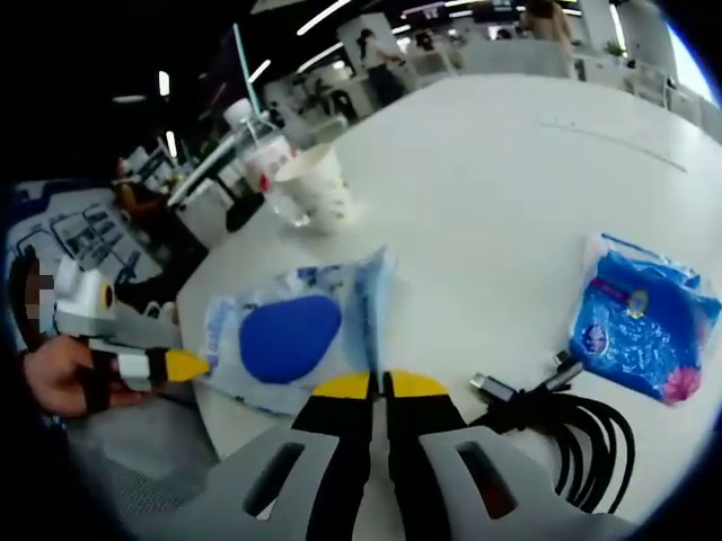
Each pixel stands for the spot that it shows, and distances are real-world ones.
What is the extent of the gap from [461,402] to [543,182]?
0.215 m

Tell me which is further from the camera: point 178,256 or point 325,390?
point 178,256

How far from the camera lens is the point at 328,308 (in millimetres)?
172

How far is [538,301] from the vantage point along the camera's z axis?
124mm

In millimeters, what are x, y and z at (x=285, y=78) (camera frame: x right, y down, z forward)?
(-1457, -3218, 2969)

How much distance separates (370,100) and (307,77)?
1.271 meters

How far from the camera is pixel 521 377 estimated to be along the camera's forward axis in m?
0.102

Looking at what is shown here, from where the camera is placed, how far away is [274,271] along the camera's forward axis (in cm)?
26.1

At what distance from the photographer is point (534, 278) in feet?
0.442

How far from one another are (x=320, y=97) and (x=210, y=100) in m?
3.550

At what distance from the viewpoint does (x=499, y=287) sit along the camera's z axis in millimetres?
143

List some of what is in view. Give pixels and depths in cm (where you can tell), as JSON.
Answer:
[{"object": "wipes pack", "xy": [288, 338], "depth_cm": 16.9}, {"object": "coiled black cable", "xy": [570, 434]}, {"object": "small blue tissue pack", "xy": [643, 327]}]

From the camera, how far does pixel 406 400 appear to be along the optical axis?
0.078 meters

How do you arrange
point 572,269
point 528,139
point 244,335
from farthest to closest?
point 528,139
point 244,335
point 572,269

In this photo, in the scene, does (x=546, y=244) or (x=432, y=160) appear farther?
(x=432, y=160)

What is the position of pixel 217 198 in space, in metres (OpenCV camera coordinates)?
(-1.056, -0.460, 1.353)

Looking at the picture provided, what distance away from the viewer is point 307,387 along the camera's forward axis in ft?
0.471

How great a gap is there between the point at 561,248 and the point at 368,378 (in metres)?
0.161
